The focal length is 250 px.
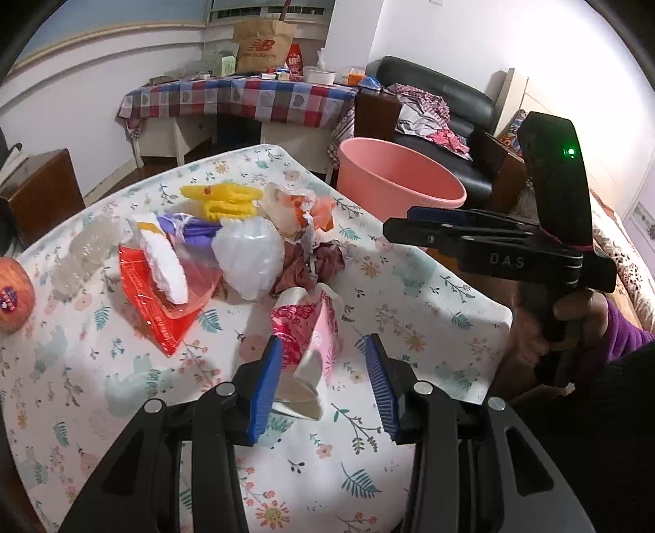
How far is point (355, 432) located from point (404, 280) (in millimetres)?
155

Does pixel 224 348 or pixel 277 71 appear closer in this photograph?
pixel 224 348

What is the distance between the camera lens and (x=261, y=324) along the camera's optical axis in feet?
0.628

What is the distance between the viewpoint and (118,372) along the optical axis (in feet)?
0.442

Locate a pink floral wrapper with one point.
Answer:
(305,328)

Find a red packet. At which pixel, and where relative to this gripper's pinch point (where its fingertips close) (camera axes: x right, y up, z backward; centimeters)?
(160, 295), offset (-12.8, 2.1, -3.4)

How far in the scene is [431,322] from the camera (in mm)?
217

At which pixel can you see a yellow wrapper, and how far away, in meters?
(224,195), 0.216 meters

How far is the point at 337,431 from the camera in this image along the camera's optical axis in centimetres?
14.6

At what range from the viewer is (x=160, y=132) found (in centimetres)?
102.1

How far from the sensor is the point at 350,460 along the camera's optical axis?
0.436 ft

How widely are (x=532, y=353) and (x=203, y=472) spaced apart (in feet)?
0.763

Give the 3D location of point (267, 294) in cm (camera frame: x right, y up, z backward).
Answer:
(-4.9, -1.3, -21.0)

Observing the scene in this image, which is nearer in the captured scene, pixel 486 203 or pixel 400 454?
pixel 400 454

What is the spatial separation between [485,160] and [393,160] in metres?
0.944

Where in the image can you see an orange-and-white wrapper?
(303, 207)

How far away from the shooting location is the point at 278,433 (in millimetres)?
139

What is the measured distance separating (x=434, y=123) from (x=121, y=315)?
1.447m

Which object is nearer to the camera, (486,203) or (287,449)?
(287,449)

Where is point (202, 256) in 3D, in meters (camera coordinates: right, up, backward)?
(-0.117, 0.021, -0.218)

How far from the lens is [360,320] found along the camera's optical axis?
20.9 centimetres

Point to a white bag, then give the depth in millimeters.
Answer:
[249, 256], 175 millimeters
